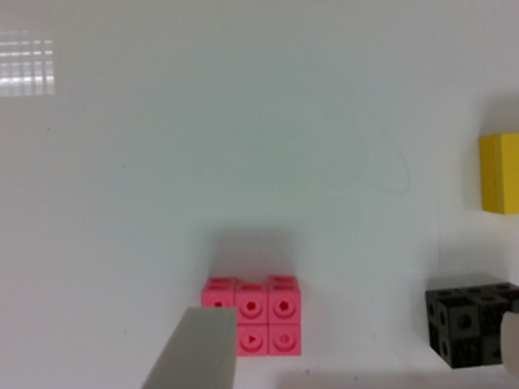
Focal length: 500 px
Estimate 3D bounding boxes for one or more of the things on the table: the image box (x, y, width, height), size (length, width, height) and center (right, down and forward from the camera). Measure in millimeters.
1. pink cube block: [268, 276, 34, 48], [22, 19, 38], [15, 64, 311] mm
2. black cube block: [440, 334, 42, 34], [19, 18, 37], [121, 93, 314] mm
3. black cube block: [425, 290, 36, 36], [25, 14, 18], [114, 69, 322] mm
4. black cube block: [457, 285, 34, 13], [18, 3, 19], [136, 61, 322] mm
5. black cube block: [428, 323, 12, 32], [17, 3, 16], [112, 92, 324] mm

